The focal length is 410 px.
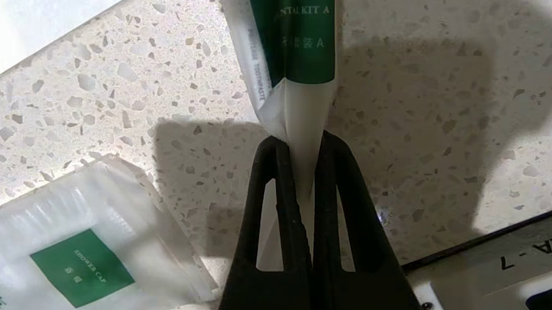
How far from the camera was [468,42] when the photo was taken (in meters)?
0.13

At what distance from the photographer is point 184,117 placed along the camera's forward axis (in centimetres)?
13.7

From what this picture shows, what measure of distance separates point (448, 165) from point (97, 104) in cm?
12.3

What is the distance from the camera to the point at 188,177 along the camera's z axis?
0.477 ft

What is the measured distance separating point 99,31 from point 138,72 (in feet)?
0.06

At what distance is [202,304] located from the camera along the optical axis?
0.17 meters

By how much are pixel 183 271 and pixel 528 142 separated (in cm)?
13.6

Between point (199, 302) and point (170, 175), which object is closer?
point (170, 175)

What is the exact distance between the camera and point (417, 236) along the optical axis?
157mm

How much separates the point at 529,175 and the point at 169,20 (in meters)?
0.13

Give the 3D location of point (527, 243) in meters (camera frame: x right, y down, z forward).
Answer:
(0.186, 0.066, 0.302)

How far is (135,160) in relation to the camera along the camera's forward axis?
0.14 meters

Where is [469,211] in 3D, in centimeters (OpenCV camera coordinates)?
(7.2, 2.1, 15.2)

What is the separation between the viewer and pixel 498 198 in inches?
5.91

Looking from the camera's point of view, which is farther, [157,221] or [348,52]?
[157,221]

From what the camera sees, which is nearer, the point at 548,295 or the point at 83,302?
the point at 83,302

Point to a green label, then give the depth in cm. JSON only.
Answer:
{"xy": [292, 35], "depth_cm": 10.7}

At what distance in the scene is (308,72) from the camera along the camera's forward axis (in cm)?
10.9
